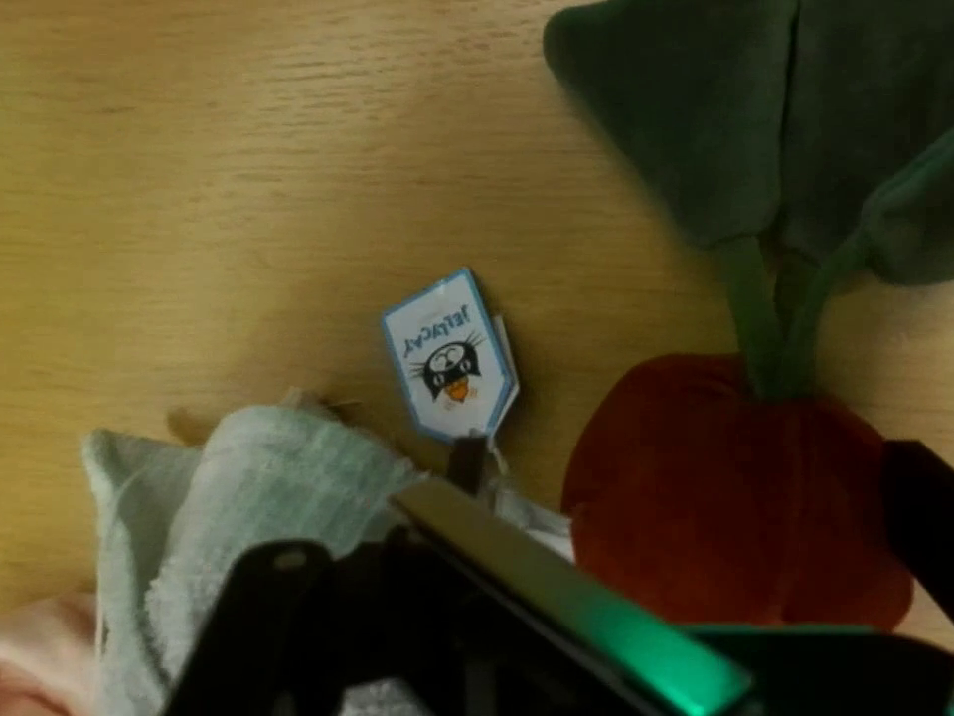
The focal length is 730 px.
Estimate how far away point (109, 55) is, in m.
0.231
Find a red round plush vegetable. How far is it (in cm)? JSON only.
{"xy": [723, 488], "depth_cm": 16.9}
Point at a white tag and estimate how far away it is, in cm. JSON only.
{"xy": [458, 381], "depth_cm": 20.5}
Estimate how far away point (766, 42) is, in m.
0.176
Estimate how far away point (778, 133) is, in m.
0.180
